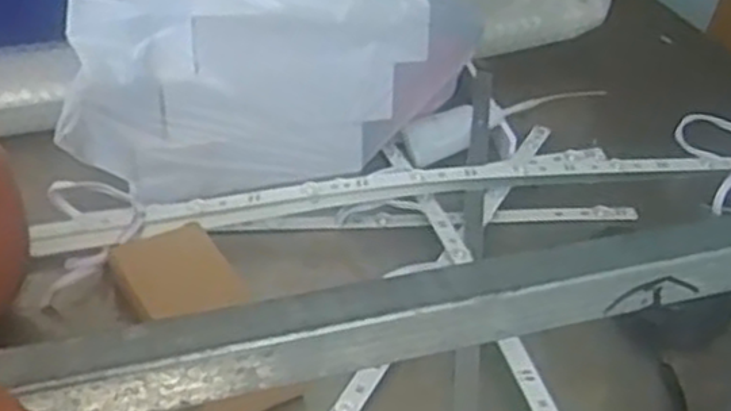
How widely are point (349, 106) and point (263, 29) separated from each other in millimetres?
86

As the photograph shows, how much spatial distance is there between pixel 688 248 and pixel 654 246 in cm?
1.2

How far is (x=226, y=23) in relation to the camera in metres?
0.646

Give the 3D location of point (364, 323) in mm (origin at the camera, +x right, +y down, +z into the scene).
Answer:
(0, 36, 288)

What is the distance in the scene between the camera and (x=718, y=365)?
550 mm

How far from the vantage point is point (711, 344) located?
0.561 meters

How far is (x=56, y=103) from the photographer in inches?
29.42

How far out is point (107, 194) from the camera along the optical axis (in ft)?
2.203

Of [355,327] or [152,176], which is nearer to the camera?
[355,327]

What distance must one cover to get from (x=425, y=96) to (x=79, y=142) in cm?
25.4

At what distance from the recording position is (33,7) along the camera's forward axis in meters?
0.786

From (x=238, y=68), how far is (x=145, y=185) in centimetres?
10.9

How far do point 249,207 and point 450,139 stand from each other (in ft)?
0.541

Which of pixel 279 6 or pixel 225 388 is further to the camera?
pixel 279 6

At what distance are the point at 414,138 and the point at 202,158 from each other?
0.160 meters

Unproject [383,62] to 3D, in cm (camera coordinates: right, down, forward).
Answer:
(1.3, -10.2, 67.6)

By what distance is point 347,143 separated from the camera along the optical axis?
70.8 centimetres

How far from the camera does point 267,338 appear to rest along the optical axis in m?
0.282

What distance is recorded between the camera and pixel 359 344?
0.290 m

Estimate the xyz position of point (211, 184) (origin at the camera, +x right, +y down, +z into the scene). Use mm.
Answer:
(-110, -15, 696)

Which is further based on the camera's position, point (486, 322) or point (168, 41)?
point (168, 41)
